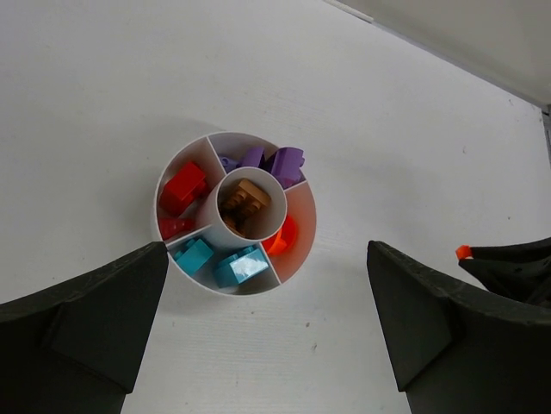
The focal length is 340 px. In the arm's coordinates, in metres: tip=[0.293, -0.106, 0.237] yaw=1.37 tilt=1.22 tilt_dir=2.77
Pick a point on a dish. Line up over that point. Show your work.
Dish: at (235, 135)
Spot straight below the gripper: (182, 285)
Error right in the image ≈ 0.023 m
Error up in the image ≈ 0.128 m
Image right, in the arm's axes = (cos(yaw), sin(yaw)) = (cos(1.37), sin(1.37)) = (0.199, 0.980)
Image up, in the arm's axes = (-sin(yaw), cos(yaw)) = (-0.980, 0.199)
Move = error right × image right + error up × image up = 0.023 × (0.199, 0.980) + 0.128 × (-0.980, 0.199) = (-0.121, 0.048) m
New position = tip + move = (0.293, -0.106) + (-0.121, 0.048) = (0.172, -0.058) m
Distance to move = √((-0.121)² + 0.048²) = 0.130 m
Lined up already (within 0.02 m)? 0.130 ≥ 0.02, so no
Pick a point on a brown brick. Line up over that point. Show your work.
Brown brick: at (244, 203)
Spot straight below the gripper: (182, 285)
Error right in the image ≈ 0.038 m
Error up in the image ≈ 0.070 m
Image right, in the arm's axes = (cos(yaw), sin(yaw)) = (cos(1.37), sin(1.37)) = (0.199, 0.980)
Image up, in the arm's axes = (-sin(yaw), cos(yaw)) = (-0.980, 0.199)
Move = error right × image right + error up × image up = 0.038 × (0.199, 0.980) + 0.070 × (-0.980, 0.199) = (-0.061, 0.051) m
New position = tip + move = (0.293, -0.106) + (-0.061, 0.051) = (0.232, -0.055) m
Distance to move = √((-0.061)² + 0.051²) = 0.080 m
Lined up already (within 0.02 m)? 0.080 ≥ 0.02, so no
